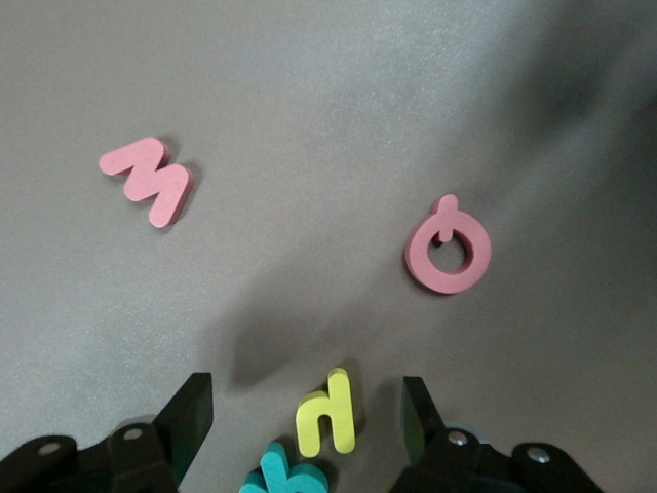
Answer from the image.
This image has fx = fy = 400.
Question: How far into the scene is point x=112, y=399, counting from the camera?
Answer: Approx. 166 millimeters

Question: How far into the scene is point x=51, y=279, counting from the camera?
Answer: Approx. 162 millimeters

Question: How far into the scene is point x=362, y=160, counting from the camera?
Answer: Approx. 162 millimeters

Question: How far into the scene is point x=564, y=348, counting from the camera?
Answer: Approx. 168 millimeters

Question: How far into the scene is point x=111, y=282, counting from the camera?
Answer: Approx. 163 millimeters

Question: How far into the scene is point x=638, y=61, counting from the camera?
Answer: Approx. 161 millimeters

